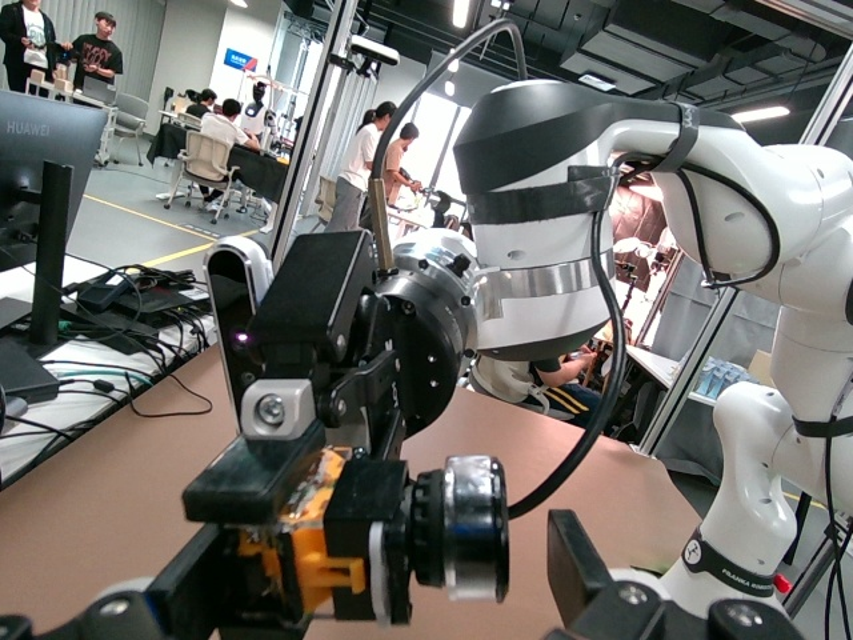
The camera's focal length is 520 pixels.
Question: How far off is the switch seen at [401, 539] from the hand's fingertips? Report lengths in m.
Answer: about 0.035 metres

